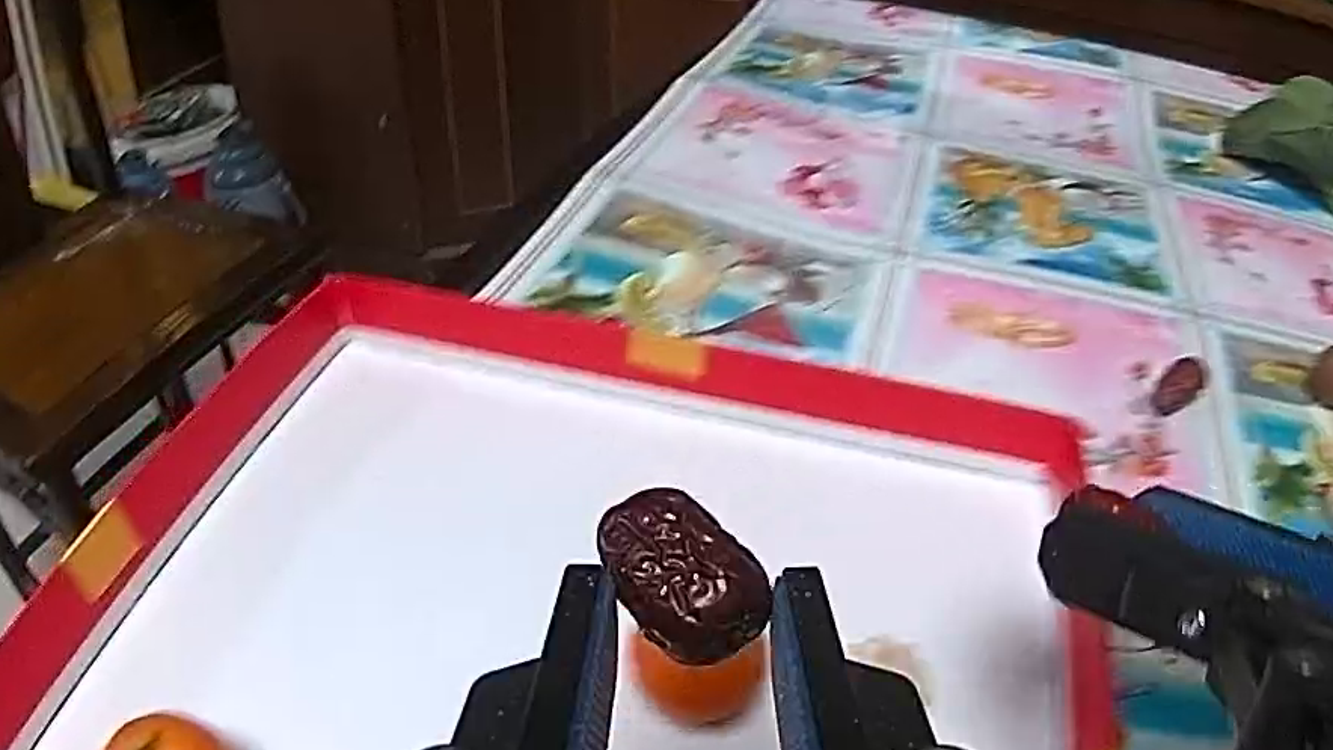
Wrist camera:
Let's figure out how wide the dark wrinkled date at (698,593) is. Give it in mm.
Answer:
Approximately 17 mm
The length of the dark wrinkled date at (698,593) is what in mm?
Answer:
Approximately 26 mm
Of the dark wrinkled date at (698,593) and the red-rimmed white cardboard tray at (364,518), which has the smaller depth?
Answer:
The dark wrinkled date
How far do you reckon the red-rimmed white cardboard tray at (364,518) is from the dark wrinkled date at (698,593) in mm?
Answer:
Approximately 173 mm
